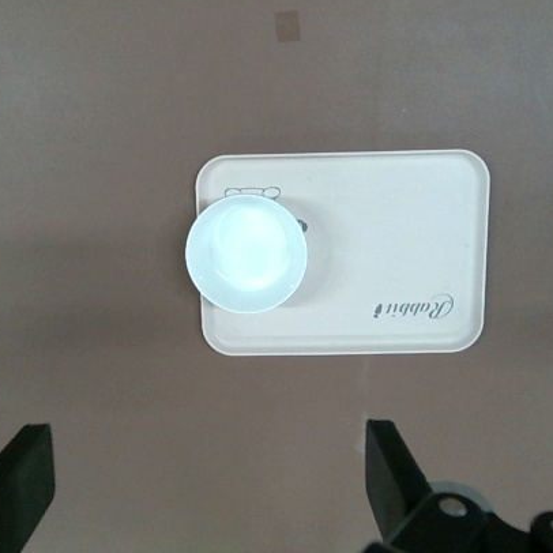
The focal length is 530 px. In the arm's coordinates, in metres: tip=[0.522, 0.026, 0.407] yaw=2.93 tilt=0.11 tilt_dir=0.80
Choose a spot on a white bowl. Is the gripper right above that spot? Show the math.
White bowl: pixel (245, 243)
Going straight down, the gripper lands at: (256, 225)
Offset right in the picture ≈ -0.011 m
Offset up in the picture ≈ -0.019 m
Picture right, in the arm's axes = (cos(yaw), sin(yaw)) = (cos(2.93), sin(2.93)) = (-0.978, 0.210)
Picture up, in the arm's axes = (-sin(yaw), cos(yaw)) = (-0.210, -0.978)
Move = offset right × picture right + offset up × picture up = -0.011 × (-0.978, 0.210) + (-0.019) × (-0.210, -0.978) = (0.015, 0.016) m
Goal = tip + move = (0.522, 0.026) + (0.015, 0.016) = (0.537, 0.042) m
Length of the move = √(0.015² + 0.016²) = 0.022 m
Lined up (within 0.02 m)? 0.022 ≥ 0.02, so no
